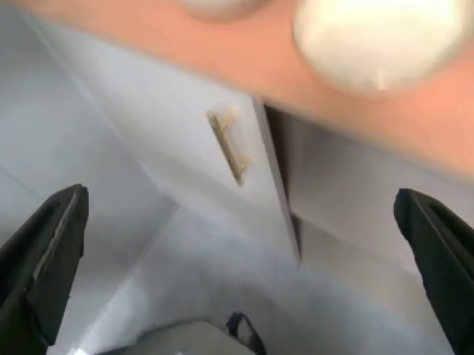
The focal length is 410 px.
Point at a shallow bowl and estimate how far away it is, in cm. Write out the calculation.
Pixel: (385, 28)
Edges: (294, 39), (468, 39)
Size in pixels = 468 - 294 = 174 px
True size: about 13.6 cm
Distance = focal length * true size / size in pixels = 410 * 13.6 / 174 = 32.0 cm
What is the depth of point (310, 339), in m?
0.991
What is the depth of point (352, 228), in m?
0.673
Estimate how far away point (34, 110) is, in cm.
70.5
